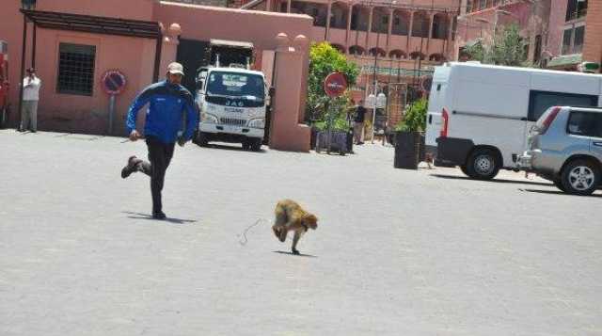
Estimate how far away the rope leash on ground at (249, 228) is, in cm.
1471.5
